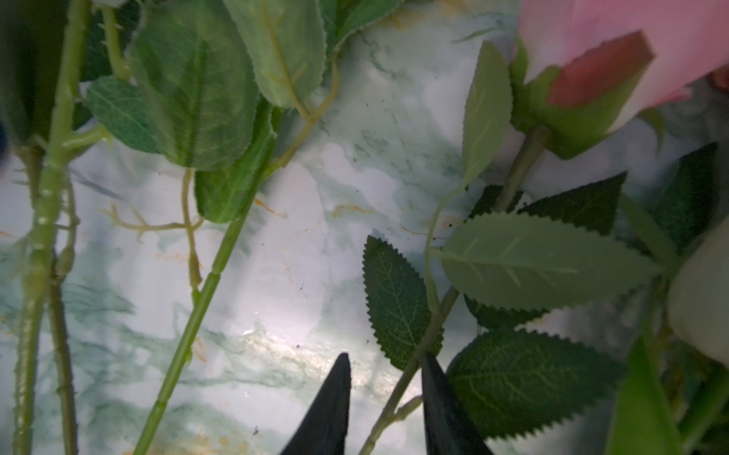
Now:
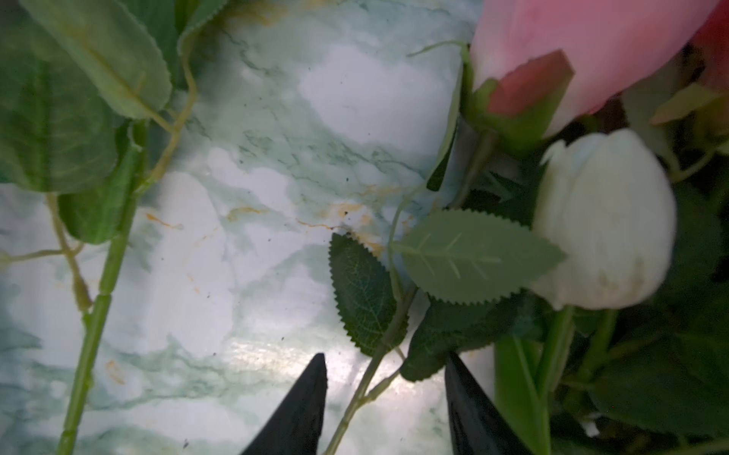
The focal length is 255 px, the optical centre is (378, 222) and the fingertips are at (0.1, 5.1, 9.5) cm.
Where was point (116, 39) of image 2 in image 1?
[299, 30]
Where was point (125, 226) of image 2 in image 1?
[245, 210]
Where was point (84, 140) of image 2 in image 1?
[224, 121]
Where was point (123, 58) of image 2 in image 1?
[296, 49]
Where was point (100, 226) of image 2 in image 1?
[224, 207]
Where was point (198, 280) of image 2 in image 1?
[294, 270]
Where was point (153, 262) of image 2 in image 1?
[253, 246]
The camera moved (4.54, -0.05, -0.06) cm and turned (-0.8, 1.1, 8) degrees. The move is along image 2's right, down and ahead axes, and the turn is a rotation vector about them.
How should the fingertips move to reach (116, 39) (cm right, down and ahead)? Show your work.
Same point in image 1: (299, 30)
Lens distortion: small
With the camera's turn undone = (299, 30) rotated by (0.8, -1.1, -8) degrees = (266, 36)
Shift in x = 266 − 116 = 150 px
Pixels from centre = 266 − 378 = -112 px
Depth = (focal length × move right − pixels from centre × move ahead) / shift = (255 × 4.54 − (-112) × (-0.06)) / 150 = (1157.7 − 6.72) / 150 = 1150.98 / 150 = 7.7 cm
Right of the camera ≈ -7.9 cm
Down from the camera ≈ -5.1 cm
From the fingertips = (right, down, depth) − fingertips = (-7.9, -5.1, 7.7) − (0.1, 5.1, 9.5) = (-8.0, -10.2, -1.8) cm
Would closing now pinch that exact spot? no
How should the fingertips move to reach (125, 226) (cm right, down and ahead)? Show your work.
Same point in image 1: (245, 210)
Lens distortion: small
With the camera's turn undone = (245, 210) rotated by (0.8, -1.1, -8) degrees = (238, 225)
Shift in x = 238 − 125 = 113 px
Pixels from centre = 238 − 378 = -140 px
Depth = (focal length × move right − pixels from centre × move ahead) / shift = (255 × 4.54 − (-140) × (-0.06)) / 113 = (1157.7 − 8.4) / 113 = 1149.3 / 113 = 10.2 cm
Right of the camera = (x − centre x) × depth / focal length = (125 − 378) × 10.2 / 255 = -10.1 cm
Down from the camera = (y − centre y) × depth / focal length = (226 − 222) × 10.2 / 255 = 0.2 cm
From the fingertips = (right, down, depth) − fingertips = (-10.1, 0.2, 10.2) − (0.1, 5.1, 9.5) = (-10.2, -4.9, 0.7) cm
Would closing now pinch that exact spot? no
